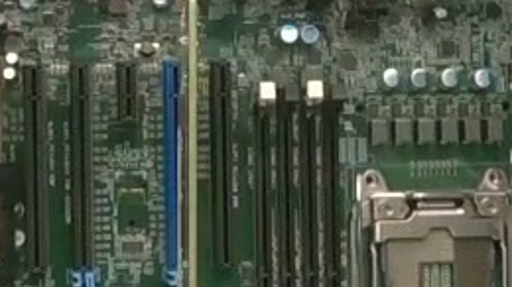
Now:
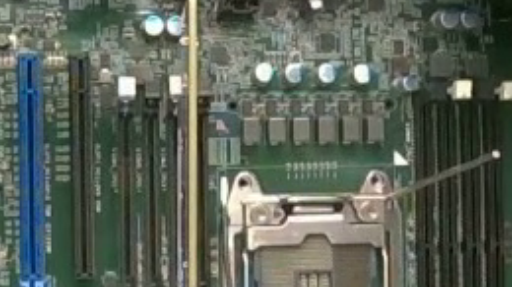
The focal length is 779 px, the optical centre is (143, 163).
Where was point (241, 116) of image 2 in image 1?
[368, 118]
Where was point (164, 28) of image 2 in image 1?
[298, 36]
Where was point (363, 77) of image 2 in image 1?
[483, 81]
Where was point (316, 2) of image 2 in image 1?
[440, 12]
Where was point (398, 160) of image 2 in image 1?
out of view
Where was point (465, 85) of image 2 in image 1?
out of view
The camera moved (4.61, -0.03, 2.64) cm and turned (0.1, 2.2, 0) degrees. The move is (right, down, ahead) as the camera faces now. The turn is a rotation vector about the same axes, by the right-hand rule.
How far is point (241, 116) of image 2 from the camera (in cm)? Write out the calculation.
Same point in image 1: (368, 118)
Lens distortion: small
Without the rotation = (368, 118) rotated by (-0.1, -2.2, 0) degrees = (336, 120)
Disparity in x = 336 - 241 = 95 px
Pixels from centre = 336 - 143 = 193 px
Depth = (focal length * move right - pixels from centre * move ahead) / disparity = (779 * 4.61 - 193 * 2.64) / 95 = (3591.19 - 509.52) / 95 = 3081.67 / 95 = 32.4 cm
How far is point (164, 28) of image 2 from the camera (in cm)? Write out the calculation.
Same point in image 1: (298, 36)
Lens distortion: small
Without the rotation = (298, 36) rotated by (-0.1, -2.2, 0) degrees = (267, 38)
Disparity in x = 267 - 164 = 103 px
Pixels from centre = 267 - 143 = 124 px
Depth = (focal length * move right - pixels from centre * move ahead) / disparity = (779 * 4.61 - 124 * 2.64) / 103 = (3591.19 - 327.36) / 103 = 3263.83 / 103 = 31.7 cm
